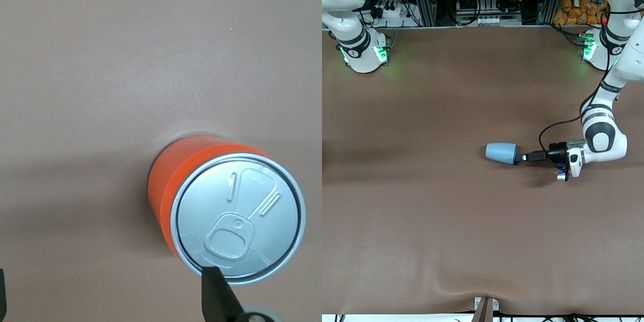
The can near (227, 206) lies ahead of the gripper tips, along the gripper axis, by 23.3 cm.
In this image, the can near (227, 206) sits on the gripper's right.
